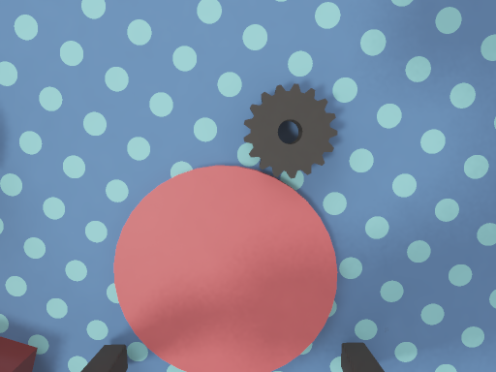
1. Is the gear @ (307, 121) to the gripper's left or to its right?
Right.
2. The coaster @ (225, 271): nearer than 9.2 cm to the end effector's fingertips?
Yes.
